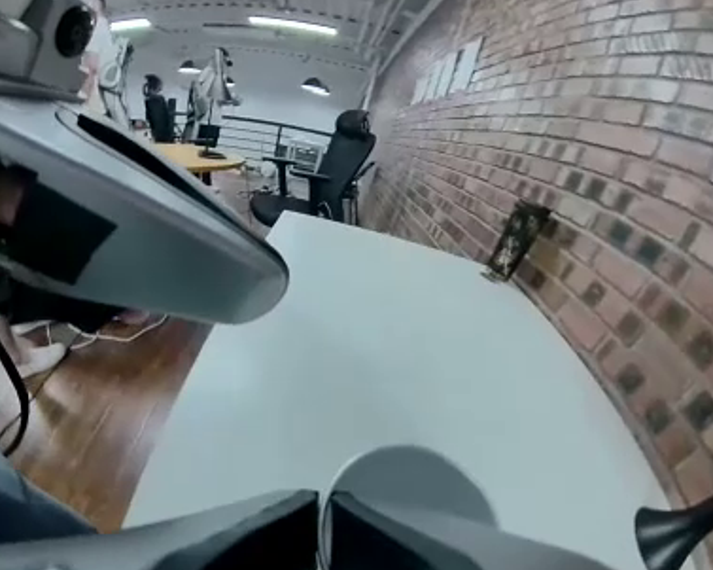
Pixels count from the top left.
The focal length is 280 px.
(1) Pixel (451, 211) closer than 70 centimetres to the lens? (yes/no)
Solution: No.
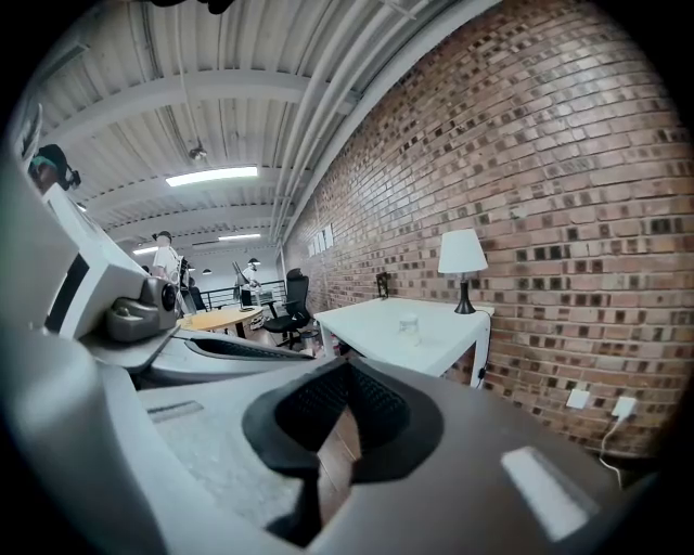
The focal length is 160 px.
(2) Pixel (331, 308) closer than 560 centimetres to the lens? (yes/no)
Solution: Yes.
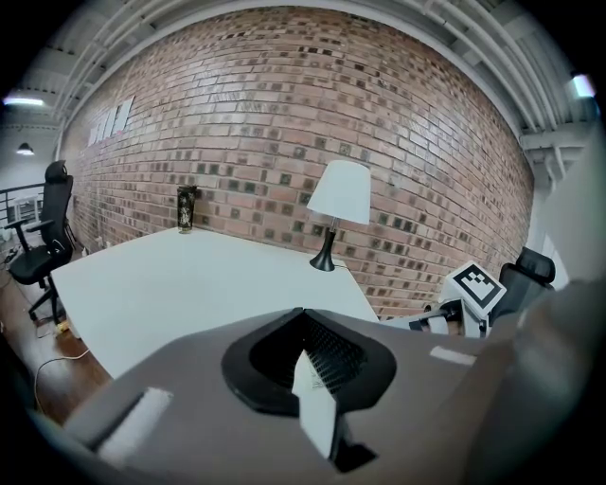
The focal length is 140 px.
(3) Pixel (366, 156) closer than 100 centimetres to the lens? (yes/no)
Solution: Yes.
